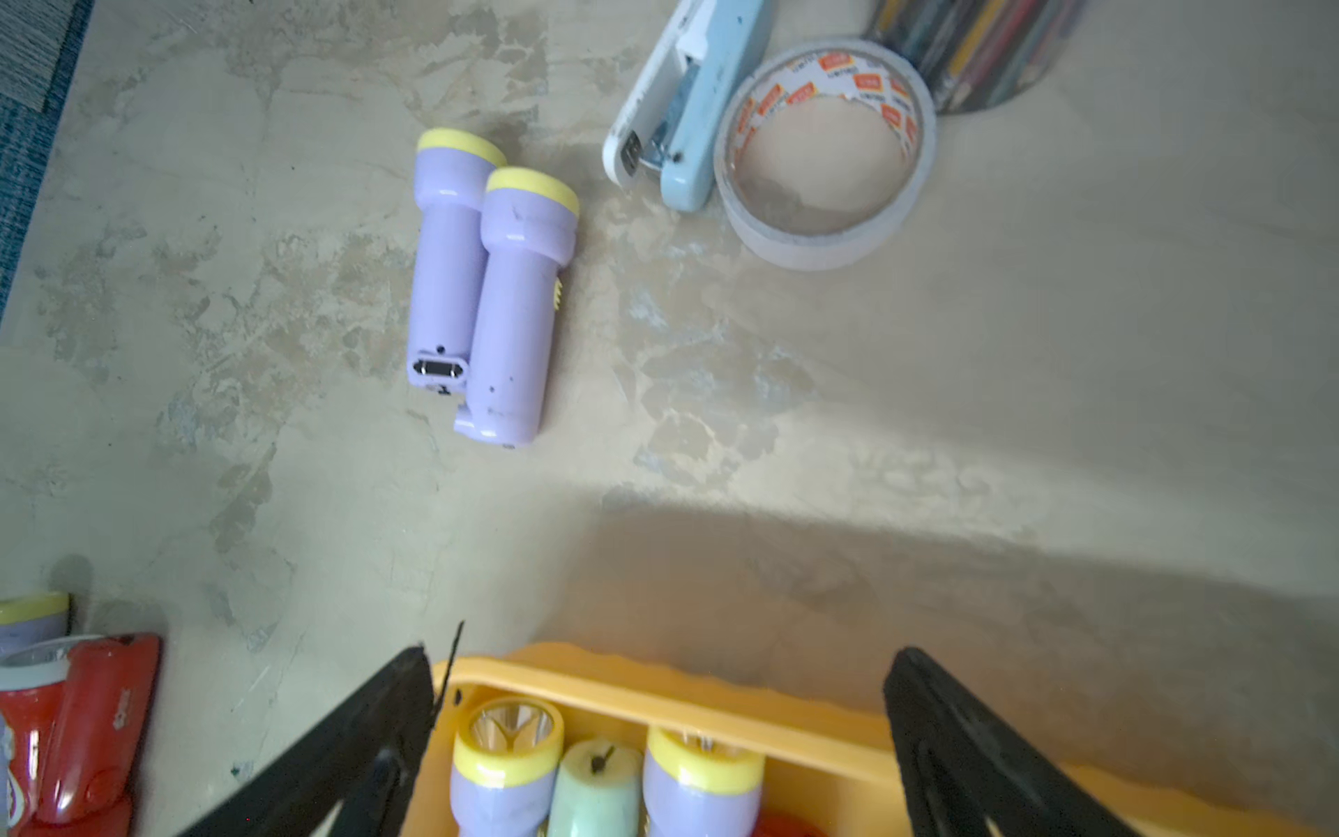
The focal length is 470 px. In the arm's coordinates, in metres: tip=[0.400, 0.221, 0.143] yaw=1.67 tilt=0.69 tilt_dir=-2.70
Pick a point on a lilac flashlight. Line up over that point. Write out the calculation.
Lilac flashlight: pixel (457, 158)
Spot straight below the gripper: (736, 586)
Error right in the image: about -0.127 m
Error up in the image: about 0.189 m
Image right, in the arm's axes = (cos(yaw), sin(yaw)) = (cos(1.67), sin(1.67)) = (-0.099, 0.995)
Image up, in the arm's axes = (-sin(yaw), cos(yaw)) = (-0.995, -0.099)
Move = error right * image right + error up * image up = -0.127 * (-0.099, 0.995) + 0.189 * (-0.995, -0.099) = (-0.175, -0.145) m
Goal = tip + move = (0.400, 0.221) + (-0.175, -0.145) = (0.225, 0.076) m
Distance to move = sqrt((-0.175)^2 + (-0.145)^2) = 0.227 m
Lined up to begin with (within 0.02 m)? 0.227 >= 0.02, so no
